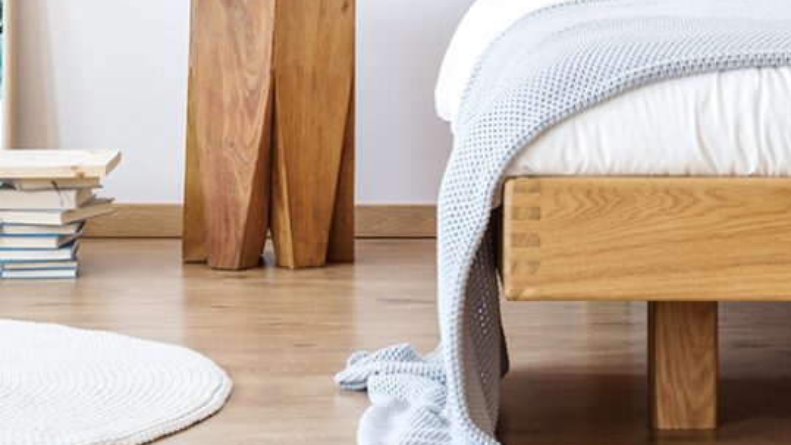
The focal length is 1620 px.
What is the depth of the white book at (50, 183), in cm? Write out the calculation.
Edge pixels: (0, 186), (100, 180)
True span ≈ 20.1 cm
Span in pixels = √((100 - 0)² + (186 - 180)²) = 100 px
Distance from the camera = focal length × true span / span in pixels = 1620 × 20.1 / 100 = 325.6 cm
